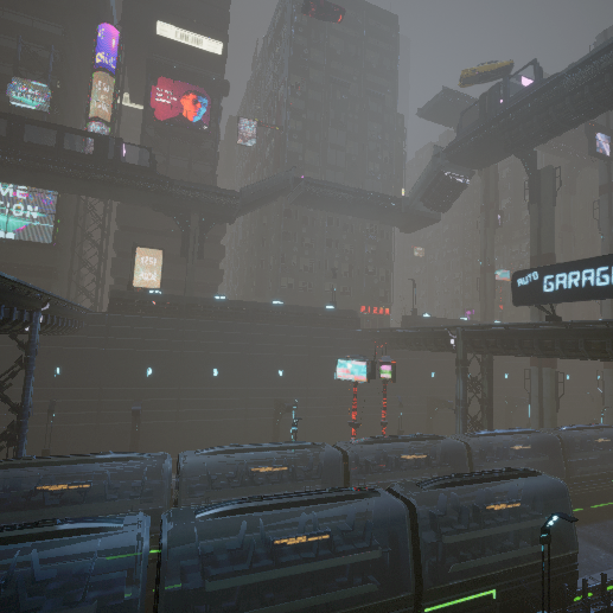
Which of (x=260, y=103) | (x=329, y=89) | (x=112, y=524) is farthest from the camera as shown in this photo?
(x=260, y=103)

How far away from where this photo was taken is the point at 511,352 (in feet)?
81.4

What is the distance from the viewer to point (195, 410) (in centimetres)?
3355

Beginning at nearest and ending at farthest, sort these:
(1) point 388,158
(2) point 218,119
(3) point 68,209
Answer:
(3) point 68,209 → (2) point 218,119 → (1) point 388,158

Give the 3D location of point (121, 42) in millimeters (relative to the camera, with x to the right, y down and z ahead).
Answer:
(-21173, -30321, 44158)

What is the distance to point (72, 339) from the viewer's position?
100 feet

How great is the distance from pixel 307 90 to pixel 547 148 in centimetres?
3703

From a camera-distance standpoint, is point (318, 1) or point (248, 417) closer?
point (248, 417)

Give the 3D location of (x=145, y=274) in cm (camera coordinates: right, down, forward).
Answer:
(-1799, -359, 4287)

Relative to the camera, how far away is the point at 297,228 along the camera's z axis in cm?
4906

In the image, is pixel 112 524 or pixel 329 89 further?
pixel 329 89

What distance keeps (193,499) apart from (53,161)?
1115 inches

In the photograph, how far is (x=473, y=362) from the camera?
45.6 meters

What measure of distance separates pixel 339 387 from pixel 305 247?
67.1ft

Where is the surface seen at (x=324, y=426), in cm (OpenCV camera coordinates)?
(181, 1205, 3810)

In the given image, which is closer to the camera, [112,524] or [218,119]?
[112,524]

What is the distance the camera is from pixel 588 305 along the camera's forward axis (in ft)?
227

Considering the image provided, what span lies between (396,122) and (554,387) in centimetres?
4433

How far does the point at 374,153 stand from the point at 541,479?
156ft

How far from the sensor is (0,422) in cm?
2858

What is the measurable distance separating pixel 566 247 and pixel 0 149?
71.9 metres

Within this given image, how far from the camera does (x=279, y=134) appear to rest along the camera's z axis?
170 ft

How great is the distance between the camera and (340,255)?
2011 inches
